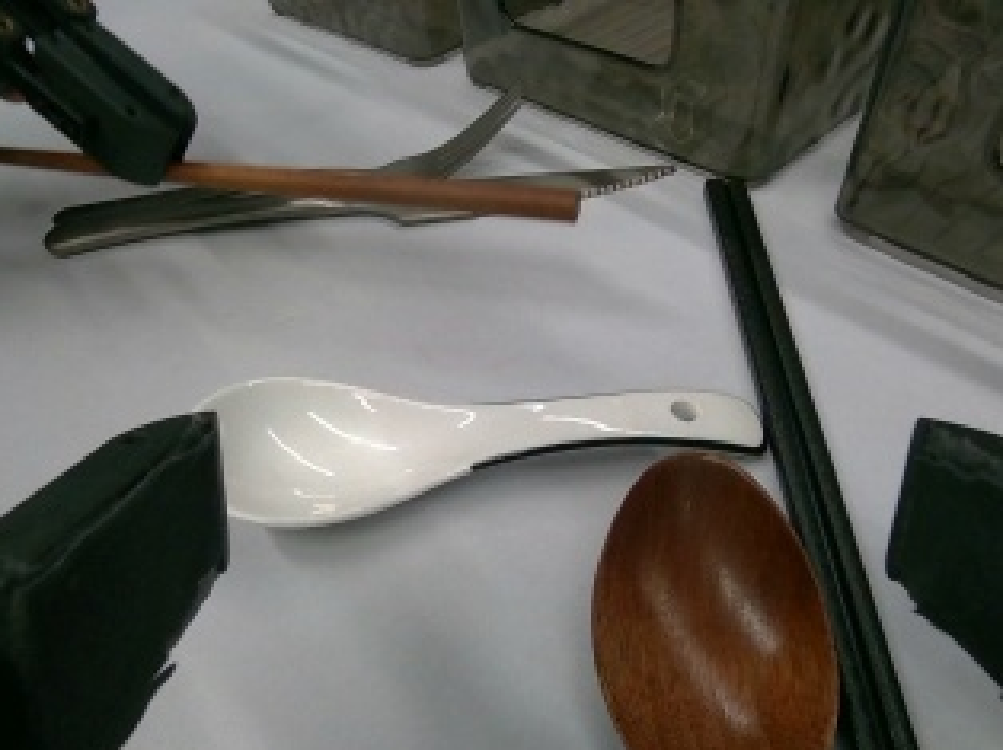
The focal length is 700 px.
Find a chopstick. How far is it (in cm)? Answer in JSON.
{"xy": [873, 697], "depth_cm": 12.2}
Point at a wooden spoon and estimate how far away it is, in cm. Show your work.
Position in the image: (713, 643)
Opposite edges: (592, 609), (822, 609)
Apparent size = 822 - 592 = 230 px
Real size ≈ 4.1 cm
Depth = focal length * real size / apparent size = 700 * 4.1 / 230 = 12.5 cm
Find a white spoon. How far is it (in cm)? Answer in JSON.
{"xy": [336, 448], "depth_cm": 16.3}
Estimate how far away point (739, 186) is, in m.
0.223
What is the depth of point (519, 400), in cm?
16.4
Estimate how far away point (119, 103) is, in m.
0.189
